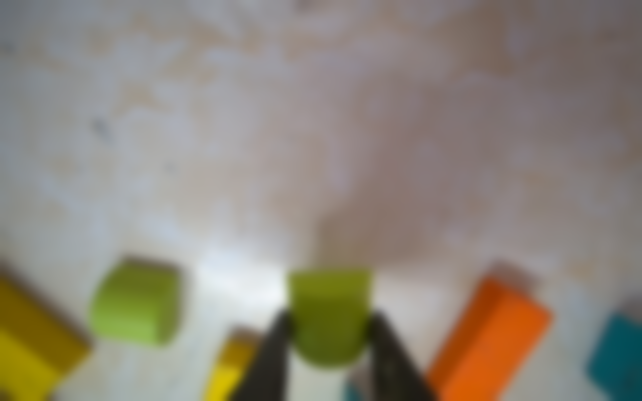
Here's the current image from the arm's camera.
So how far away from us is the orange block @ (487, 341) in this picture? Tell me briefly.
11.3 centimetres.
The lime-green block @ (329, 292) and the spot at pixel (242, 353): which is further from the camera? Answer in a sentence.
That would be the spot at pixel (242, 353).
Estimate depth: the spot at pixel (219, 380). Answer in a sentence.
It's roughly 11.2 centimetres from the lens.
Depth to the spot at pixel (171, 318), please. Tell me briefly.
Depth: 11.4 centimetres.
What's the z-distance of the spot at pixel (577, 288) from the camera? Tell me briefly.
Approximately 12.5 centimetres.
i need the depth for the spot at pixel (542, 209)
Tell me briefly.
11.6 centimetres or so.
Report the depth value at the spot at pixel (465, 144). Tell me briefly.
Approximately 10.9 centimetres.
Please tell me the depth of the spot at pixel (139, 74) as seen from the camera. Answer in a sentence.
It's about 9.9 centimetres away.
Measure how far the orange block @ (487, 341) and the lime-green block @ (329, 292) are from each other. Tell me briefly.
About 9.1 centimetres.
